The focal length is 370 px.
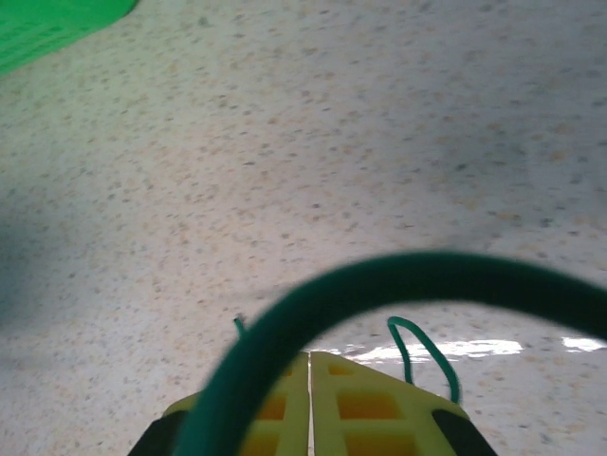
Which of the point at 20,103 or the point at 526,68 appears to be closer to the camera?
the point at 526,68

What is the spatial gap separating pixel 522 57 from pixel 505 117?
0.064 ft

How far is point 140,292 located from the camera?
21.9cm

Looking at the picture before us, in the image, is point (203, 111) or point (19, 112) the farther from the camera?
point (19, 112)

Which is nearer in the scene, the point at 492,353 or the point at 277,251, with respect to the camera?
the point at 492,353

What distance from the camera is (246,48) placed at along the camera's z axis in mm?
163

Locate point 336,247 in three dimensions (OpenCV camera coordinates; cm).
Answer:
(1.4, 0.7, 16.3)

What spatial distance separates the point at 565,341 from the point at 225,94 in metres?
0.17

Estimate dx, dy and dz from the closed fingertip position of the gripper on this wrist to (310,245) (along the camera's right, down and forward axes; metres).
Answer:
(0.001, -0.028, 0.075)

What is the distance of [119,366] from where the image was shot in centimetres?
24.1

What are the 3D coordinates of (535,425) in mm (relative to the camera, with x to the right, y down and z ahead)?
(89, 75, 142)

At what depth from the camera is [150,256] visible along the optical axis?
0.21 metres

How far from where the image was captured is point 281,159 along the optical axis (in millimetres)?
166

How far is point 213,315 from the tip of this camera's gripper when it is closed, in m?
0.12

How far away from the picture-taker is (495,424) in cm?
14.9

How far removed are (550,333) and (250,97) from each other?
0.505 feet

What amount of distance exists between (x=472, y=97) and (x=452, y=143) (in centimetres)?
1.7

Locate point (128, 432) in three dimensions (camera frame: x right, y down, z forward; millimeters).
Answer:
(-120, 136, 250)

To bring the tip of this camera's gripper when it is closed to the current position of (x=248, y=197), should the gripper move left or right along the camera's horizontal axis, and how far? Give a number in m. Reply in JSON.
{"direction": "left", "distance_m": 0.028}

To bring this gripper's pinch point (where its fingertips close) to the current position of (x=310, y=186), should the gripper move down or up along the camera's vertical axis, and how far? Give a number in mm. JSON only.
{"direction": "up", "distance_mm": 54}

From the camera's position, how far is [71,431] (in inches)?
10.95

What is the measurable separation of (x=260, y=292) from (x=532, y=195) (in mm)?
123

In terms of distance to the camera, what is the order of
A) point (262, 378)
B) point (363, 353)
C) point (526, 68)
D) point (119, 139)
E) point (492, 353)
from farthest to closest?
point (119, 139)
point (363, 353)
point (492, 353)
point (526, 68)
point (262, 378)

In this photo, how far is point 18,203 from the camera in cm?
25.3

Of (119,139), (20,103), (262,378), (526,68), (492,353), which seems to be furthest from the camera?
(20,103)

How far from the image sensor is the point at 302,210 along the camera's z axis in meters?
0.17

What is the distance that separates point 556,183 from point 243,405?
0.12 metres
